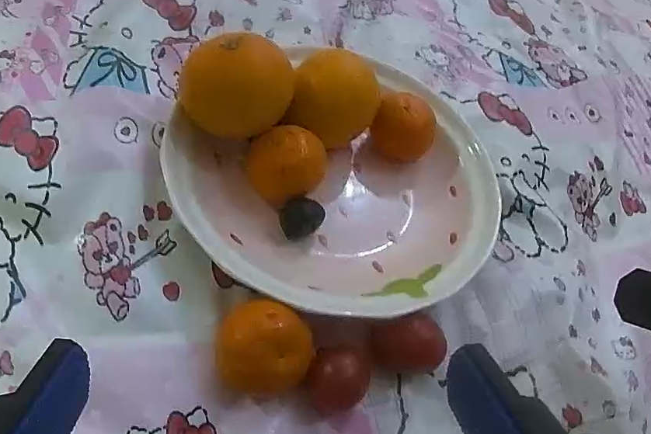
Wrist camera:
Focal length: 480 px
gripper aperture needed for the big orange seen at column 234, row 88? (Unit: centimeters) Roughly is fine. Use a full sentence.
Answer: The width across the big orange seen at column 234, row 88 works out to 6 centimeters.
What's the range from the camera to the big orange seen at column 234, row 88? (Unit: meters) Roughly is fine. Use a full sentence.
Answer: The estimated depth of the big orange seen at column 234, row 88 from the camera is 0.23 meters.
